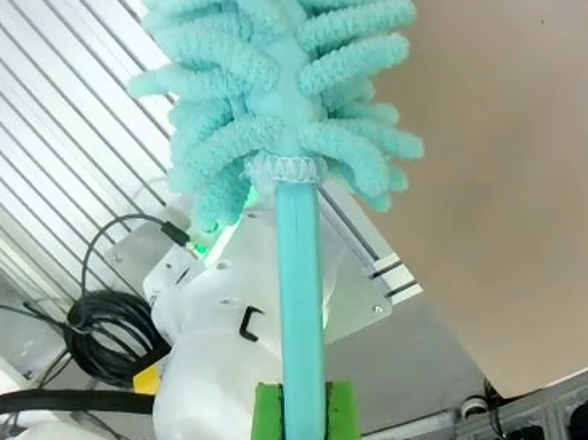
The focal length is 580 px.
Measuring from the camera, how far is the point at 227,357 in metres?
0.43

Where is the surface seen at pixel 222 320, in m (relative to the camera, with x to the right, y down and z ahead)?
(-0.058, 0.081, 0.461)

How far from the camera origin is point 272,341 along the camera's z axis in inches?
17.75

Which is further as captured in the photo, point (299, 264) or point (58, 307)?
point (58, 307)

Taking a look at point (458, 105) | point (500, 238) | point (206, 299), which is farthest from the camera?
point (206, 299)

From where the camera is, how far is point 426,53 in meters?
0.34

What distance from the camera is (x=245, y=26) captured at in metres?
0.12

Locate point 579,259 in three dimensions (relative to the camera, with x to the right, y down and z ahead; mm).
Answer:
(215, 28, 400)

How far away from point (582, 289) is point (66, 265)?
0.57 metres

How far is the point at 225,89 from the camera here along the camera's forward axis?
0.12m

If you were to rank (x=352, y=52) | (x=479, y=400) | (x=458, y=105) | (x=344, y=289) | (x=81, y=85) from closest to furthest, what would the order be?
(x=352, y=52), (x=458, y=105), (x=81, y=85), (x=344, y=289), (x=479, y=400)

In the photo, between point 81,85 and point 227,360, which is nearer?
point 227,360

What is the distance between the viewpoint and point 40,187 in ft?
2.02

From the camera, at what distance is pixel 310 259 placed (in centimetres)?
12.3

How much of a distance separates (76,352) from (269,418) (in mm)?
668

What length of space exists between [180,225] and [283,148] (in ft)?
1.66

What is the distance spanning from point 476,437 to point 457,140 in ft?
4.42

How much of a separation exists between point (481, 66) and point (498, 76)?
13 millimetres

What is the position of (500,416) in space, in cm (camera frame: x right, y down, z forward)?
(56.5, 52.7, 144.2)

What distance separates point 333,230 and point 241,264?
0.11 meters

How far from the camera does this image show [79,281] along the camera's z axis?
0.68m

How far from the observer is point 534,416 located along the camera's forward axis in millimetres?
1373

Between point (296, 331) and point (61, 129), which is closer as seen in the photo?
point (296, 331)
